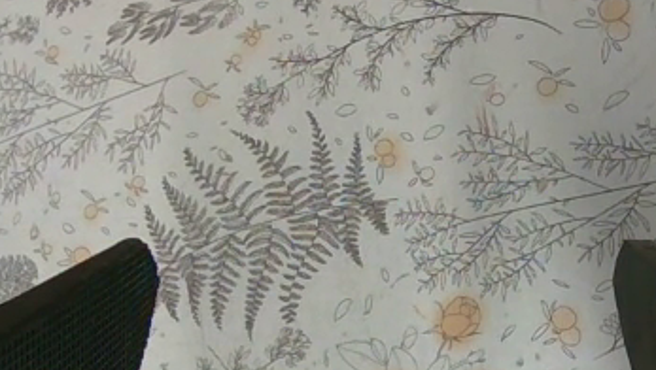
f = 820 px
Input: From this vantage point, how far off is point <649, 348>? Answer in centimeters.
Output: 12.9 cm
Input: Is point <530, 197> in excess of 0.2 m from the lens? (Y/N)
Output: Y
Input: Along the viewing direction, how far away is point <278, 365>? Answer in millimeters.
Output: 389 mm
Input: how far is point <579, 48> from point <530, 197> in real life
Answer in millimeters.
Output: 67 mm
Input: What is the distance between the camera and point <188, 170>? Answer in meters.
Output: 0.422 m
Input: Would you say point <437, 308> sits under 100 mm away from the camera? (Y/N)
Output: N
